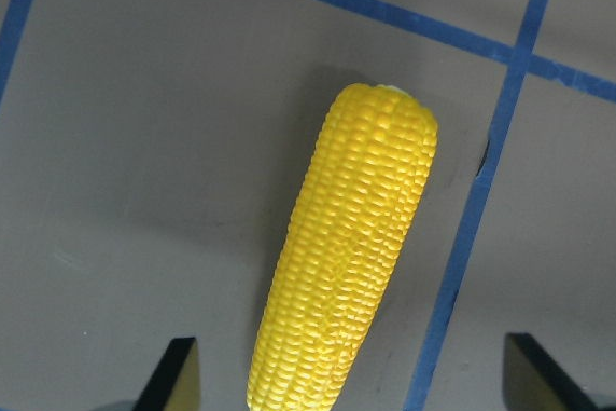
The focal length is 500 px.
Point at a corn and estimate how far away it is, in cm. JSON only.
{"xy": [359, 199], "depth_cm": 20.0}
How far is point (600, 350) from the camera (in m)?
0.258
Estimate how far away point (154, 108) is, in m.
0.235
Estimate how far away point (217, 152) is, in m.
0.239
